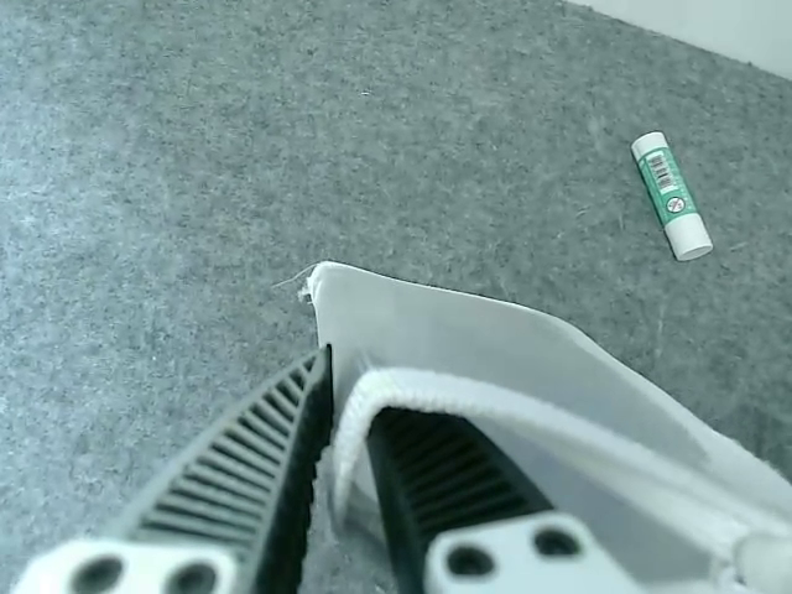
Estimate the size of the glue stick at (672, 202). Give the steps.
True size ≈ 9.7 cm
Opposite edges: (643, 135), (696, 256)
Size in pixels = √((696 − 643)² + (256 − 135)²) = 132 px
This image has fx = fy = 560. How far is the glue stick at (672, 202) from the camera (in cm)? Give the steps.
Depth = focal length × true size ÷ size in pixels = 560 × 9.7 ÷ 132 = 41.2 cm
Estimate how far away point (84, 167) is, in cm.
34.1
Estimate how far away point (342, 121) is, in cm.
38.1
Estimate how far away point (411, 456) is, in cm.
10.4
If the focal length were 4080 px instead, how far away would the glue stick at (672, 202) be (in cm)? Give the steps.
Depth = focal length × true size ÷ size in pixels = 4080 × 9.7 ÷ 132 = 299.8 cm
